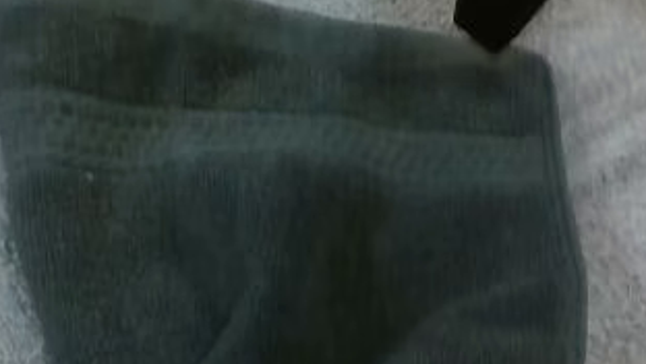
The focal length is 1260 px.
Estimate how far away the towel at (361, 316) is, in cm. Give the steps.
Physical size ≈ 15.5 cm
Edges: (46, 352), (583, 292)
Apparent size = √((583 − 46)² + (352 − 292)²) = 540 px
Depth = focal length × physical size / apparent size = 1260 × 15.5 / 540 = 36.2 cm
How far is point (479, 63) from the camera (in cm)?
41.7
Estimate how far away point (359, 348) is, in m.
0.35
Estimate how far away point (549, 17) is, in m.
0.45
